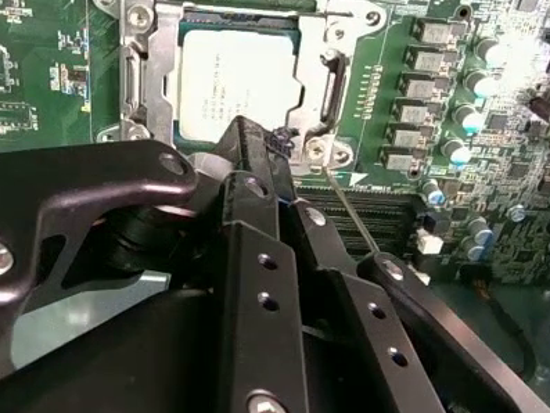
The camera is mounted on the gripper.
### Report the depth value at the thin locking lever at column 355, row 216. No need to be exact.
24cm from the camera.

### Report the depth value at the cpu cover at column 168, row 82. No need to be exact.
20cm from the camera.

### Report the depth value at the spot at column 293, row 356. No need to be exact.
8cm from the camera.

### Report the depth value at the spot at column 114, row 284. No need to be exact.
11cm from the camera.

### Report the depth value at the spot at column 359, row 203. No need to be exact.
24cm from the camera.

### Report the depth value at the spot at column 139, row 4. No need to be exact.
18cm from the camera.

